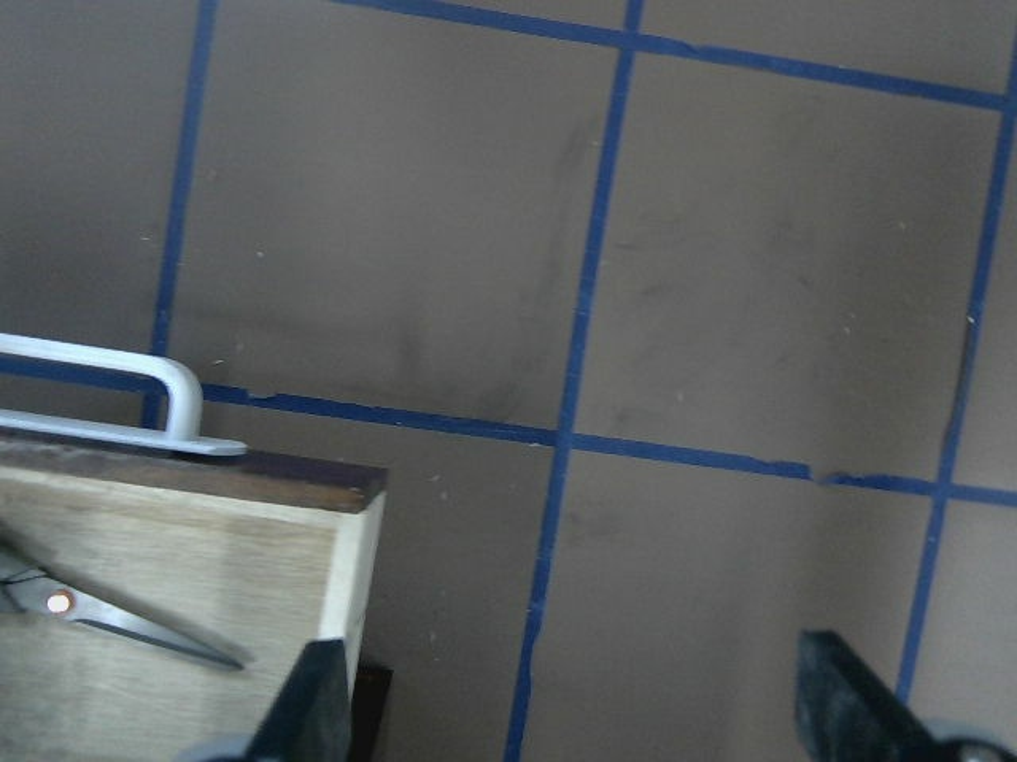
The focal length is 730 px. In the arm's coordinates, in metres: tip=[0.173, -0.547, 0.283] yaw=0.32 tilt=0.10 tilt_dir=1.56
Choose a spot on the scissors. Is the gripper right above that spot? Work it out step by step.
Scissors: pixel (29, 588)
Where the gripper would land: (518, 477)
Offset right in the picture ≈ -0.216 m
Offset up in the picture ≈ -0.026 m
Picture right, in the arm's axes = (cos(yaw), sin(yaw)) = (cos(0.32), sin(0.32)) = (0.949, 0.315)
Picture up, in the arm's axes = (-sin(yaw), cos(yaw)) = (-0.315, 0.949)
Move = offset right × picture right + offset up × picture up = -0.216 × (0.949, 0.315) + (-0.026) × (-0.315, 0.949) = (-0.197, -0.093) m
Goal = tip + move = (0.173, -0.547) + (-0.197, -0.093) = (-0.024, -0.640) m
Length of the move = √((-0.197)² + (-0.093)²) = 0.218 m
Lined up (within 0.02 m)? 0.218 ≥ 0.02, so no
